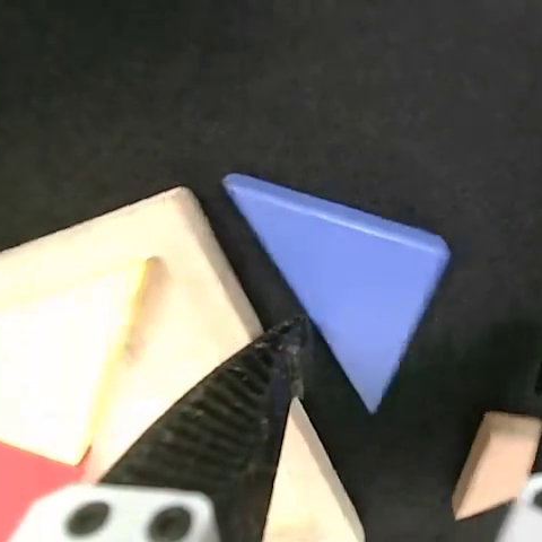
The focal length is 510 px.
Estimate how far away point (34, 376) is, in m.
0.128
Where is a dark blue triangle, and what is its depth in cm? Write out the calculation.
Location: (351, 272)
Endpoints: (296, 296), (406, 225)
Size in pixels = √((406 - 296)² + (296 - 225)²) = 131 px
Real size ≈ 3.1 cm
Depth = focal length · real size / size in pixels = 510 · 3.1 / 131 = 12.1 cm
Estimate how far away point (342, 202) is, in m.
0.116
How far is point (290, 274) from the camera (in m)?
0.119
